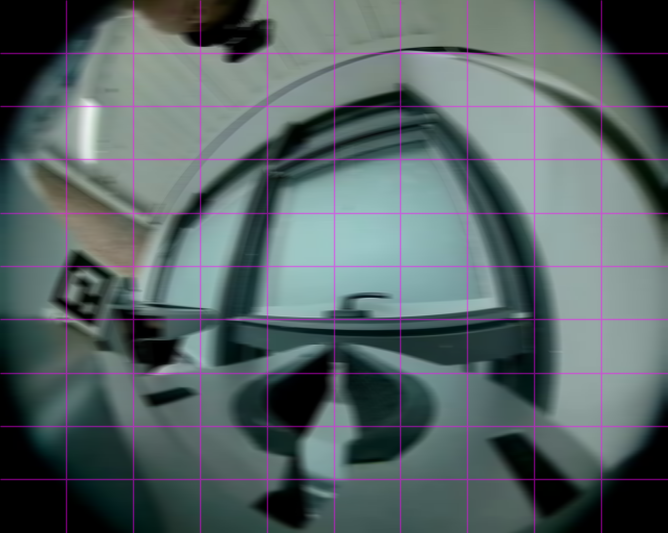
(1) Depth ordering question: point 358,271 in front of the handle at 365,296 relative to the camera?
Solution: nope
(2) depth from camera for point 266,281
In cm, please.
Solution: 60.4
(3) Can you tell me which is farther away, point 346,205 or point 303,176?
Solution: point 303,176
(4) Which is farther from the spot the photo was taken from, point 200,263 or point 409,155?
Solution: point 200,263
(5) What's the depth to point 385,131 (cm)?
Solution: 53.9
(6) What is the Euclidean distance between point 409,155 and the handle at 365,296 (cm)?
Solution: 61.2
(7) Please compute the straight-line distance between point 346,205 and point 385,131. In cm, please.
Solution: 39.4
